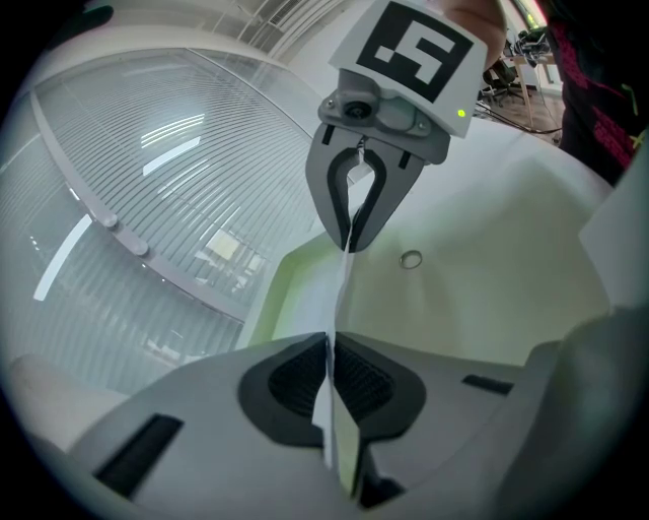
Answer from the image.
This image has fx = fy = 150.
Q1. Determine whether point 423,153 is positioned at a distance of less than 6.3 cm from the camera. Answer yes or no.
A1. no

Q2. What depth would a depth sensor at the camera report for point 246,183?
A2. roughly 38.8 cm

Q3. So which is further, point 322,288 or point 372,210?
A3. point 322,288

Q4. how far away is point 386,240 from the camera in this shot
A4. roughly 19.2 cm

Q5. Calculate the distance from point 378,176 to point 372,210.
A5. roughly 2.9 cm

Q6. Please report the distance between the lens and point 378,176.
A6. roughly 11.1 cm

